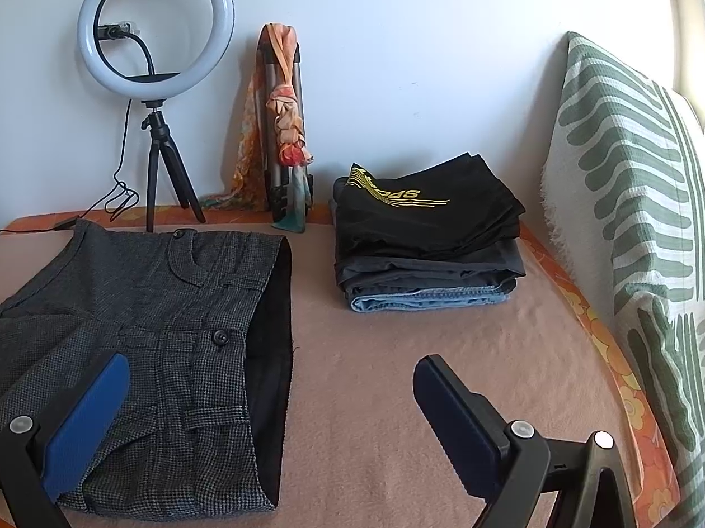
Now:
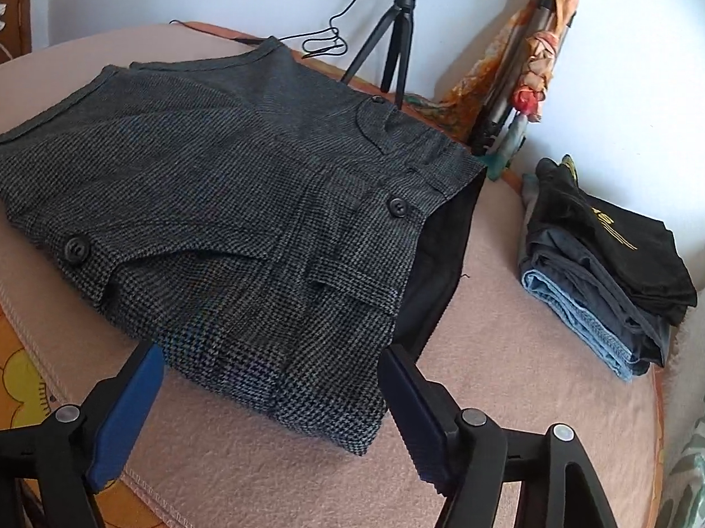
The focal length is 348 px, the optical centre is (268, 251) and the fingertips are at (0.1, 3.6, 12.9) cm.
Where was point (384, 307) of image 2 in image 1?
[237, 420]
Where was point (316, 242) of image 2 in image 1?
[179, 401]
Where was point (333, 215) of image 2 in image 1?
[179, 377]
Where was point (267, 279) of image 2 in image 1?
[163, 444]
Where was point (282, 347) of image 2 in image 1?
[188, 481]
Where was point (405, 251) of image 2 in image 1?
[235, 372]
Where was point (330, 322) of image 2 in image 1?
[211, 449]
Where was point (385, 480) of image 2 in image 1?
[306, 513]
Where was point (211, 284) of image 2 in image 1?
[135, 465]
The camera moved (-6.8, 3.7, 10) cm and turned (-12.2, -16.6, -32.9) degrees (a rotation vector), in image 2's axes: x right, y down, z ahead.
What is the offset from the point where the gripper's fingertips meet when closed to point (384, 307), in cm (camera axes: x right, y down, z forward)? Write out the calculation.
Match in image 1: (237, 420)
Lens distortion: too large to triangulate
Estimated depth ~ 17.7 cm
Right of the camera ~ 6.2 cm
Down from the camera ~ 3.0 cm
From the fingertips = (right, down, depth) - fingertips = (6.2, 3.0, 17.7) - (0.1, 3.6, 12.9) = (6.1, -0.6, 4.8) cm
Between the fingers? no
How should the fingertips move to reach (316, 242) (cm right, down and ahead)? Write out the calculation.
Match in image 1: (179, 401)
Lens distortion: too large to triangulate
Estimated depth ~ 21.0 cm
Right of the camera = (x - centre x) * depth / focal length = (316 - 268) * 21.0 / 348 = 2.9 cm
Down from the camera = (y - centre y) * depth / focal length = (242 - 251) * 21.0 / 348 = -0.5 cm
From the fingertips = (right, down, depth) - fingertips = (2.9, -0.5, 21.0) - (0.1, 3.6, 12.9) = (2.8, -4.1, 8.1) cm
Between the fingers? no
